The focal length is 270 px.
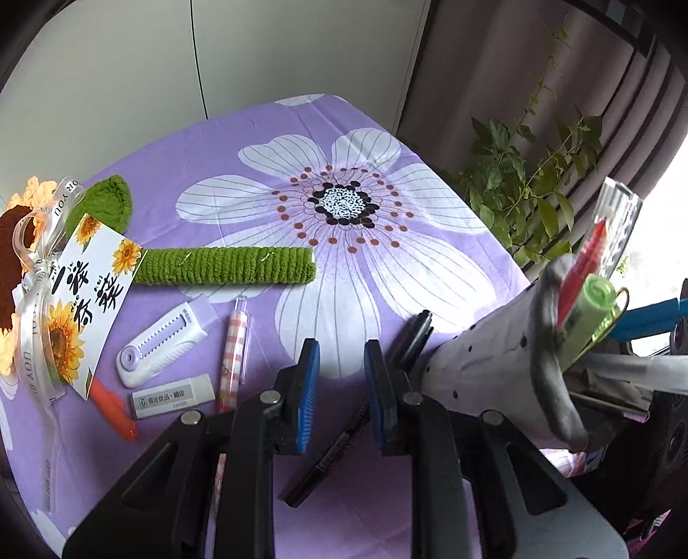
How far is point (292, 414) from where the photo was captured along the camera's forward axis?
73mm

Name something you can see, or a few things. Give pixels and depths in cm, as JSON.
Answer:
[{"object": "black pen", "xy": [344, 434], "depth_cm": 11.9}]

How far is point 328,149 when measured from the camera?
233 mm

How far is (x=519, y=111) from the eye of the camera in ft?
1.34

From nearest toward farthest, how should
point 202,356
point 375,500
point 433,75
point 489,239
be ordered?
point 375,500, point 202,356, point 489,239, point 433,75

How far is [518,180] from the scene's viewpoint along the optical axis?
35.9cm

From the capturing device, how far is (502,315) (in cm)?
8.6

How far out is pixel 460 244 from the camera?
0.641 ft

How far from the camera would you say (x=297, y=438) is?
0.07m

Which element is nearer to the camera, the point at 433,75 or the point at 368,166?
the point at 368,166

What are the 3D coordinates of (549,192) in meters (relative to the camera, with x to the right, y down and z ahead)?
(0.407, -0.176, 0.386)

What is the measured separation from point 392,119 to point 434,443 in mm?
822

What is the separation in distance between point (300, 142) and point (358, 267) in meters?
0.15

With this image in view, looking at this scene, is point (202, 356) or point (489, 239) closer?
point (202, 356)

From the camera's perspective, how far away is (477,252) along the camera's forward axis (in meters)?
0.19

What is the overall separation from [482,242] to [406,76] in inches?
25.01

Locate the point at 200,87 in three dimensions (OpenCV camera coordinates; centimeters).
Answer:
(-27.2, -36.4, 33.9)

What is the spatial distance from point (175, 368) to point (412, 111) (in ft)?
2.82
